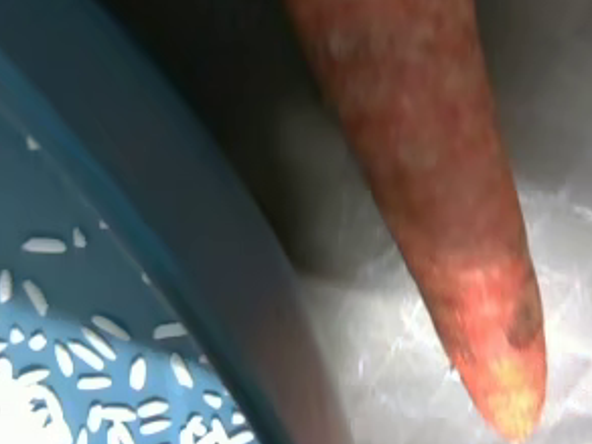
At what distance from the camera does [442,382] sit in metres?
0.130

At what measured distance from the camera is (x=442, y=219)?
97 millimetres

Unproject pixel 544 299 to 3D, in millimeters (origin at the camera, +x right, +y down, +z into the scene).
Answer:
(47, 15, 121)

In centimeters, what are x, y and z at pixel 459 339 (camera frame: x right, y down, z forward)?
(2.7, 2.0, 10.7)

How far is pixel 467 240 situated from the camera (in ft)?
0.321

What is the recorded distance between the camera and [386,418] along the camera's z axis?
13.5cm

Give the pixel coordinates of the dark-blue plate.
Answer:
(157, 203)

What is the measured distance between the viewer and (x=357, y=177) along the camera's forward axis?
115 mm

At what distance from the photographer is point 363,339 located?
12.8 centimetres

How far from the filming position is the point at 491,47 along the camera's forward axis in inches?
4.15

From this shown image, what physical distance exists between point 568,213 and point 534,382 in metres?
0.031

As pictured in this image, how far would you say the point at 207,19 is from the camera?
0.354 feet

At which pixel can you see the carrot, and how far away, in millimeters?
[422,122], 91 millimeters

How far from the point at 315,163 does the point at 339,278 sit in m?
0.023

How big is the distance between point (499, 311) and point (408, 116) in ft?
0.117
